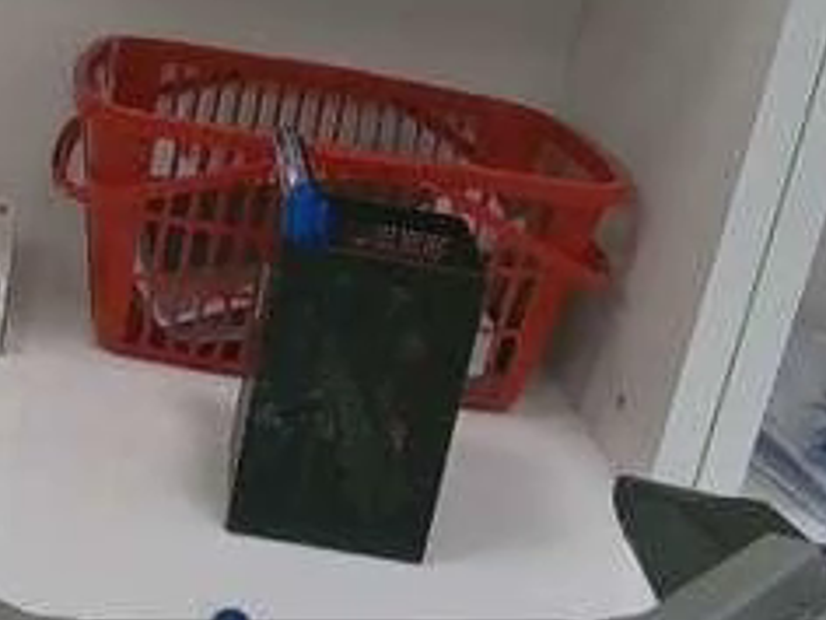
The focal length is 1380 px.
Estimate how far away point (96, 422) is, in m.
0.528
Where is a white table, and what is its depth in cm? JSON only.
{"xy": [5, 474], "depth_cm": 47.7}
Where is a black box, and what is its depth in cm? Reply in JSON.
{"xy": [355, 387], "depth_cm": 45.1}
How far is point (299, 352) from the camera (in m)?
0.448
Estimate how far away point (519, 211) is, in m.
0.571
